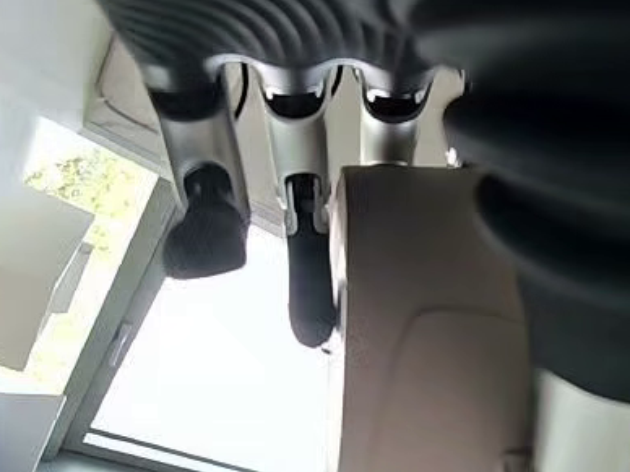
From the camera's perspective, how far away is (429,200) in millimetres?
98

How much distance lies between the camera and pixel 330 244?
132 millimetres

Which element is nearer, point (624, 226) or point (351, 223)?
point (624, 226)

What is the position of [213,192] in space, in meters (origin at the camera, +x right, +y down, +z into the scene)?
(-0.023, -0.009, 0.122)

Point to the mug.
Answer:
(418, 372)

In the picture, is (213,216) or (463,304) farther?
(213,216)

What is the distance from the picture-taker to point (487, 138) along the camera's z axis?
0.180 feet

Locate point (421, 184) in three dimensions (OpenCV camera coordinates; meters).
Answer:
(0.021, -0.010, 0.101)

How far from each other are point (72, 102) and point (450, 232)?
91.8cm

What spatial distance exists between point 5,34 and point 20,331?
562mm

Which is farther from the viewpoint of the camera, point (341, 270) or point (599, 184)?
point (341, 270)

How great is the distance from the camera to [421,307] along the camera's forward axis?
0.295 feet

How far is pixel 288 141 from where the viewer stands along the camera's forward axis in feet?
0.434

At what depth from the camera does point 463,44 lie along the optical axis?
53mm

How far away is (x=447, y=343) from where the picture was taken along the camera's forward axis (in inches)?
3.46

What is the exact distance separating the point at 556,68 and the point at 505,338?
5.3 cm

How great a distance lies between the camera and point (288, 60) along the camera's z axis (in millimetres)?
90
